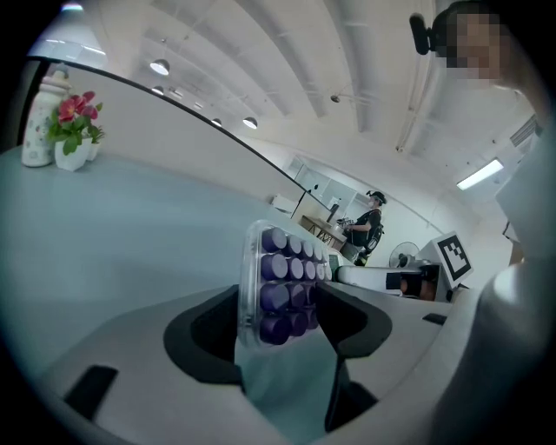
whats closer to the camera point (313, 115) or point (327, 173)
point (313, 115)
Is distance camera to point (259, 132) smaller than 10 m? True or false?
true
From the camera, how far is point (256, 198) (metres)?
0.84
